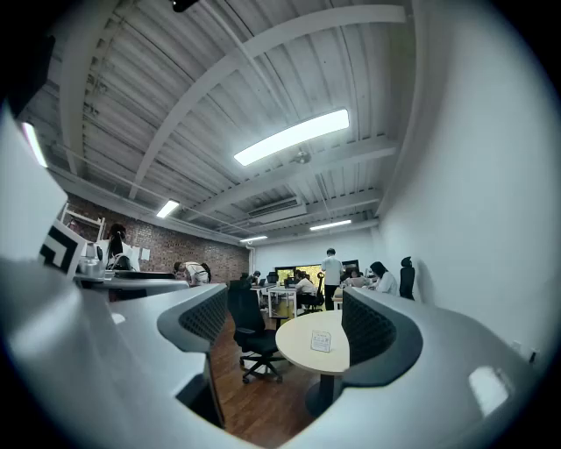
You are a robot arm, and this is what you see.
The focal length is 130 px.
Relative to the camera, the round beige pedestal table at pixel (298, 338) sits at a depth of 0.73 metres.
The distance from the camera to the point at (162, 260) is 2.90 metres.
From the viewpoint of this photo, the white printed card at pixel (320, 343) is 0.58 metres away.
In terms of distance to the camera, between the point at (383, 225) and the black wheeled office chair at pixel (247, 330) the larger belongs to the point at (383, 225).
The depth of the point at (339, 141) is 1.67 metres.
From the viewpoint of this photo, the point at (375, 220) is 3.49 metres away.
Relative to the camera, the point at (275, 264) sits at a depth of 5.34 metres.
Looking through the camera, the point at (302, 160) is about 1.36 metres away.
